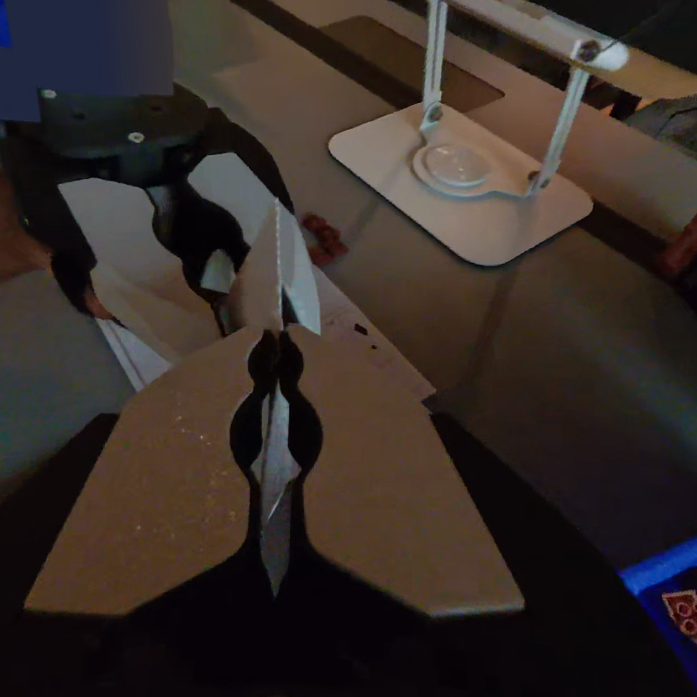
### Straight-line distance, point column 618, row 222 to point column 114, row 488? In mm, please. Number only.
549

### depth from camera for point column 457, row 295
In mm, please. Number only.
441

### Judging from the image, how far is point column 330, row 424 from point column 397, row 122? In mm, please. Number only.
557

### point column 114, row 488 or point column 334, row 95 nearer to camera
point column 114, row 488

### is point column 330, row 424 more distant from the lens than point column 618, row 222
No

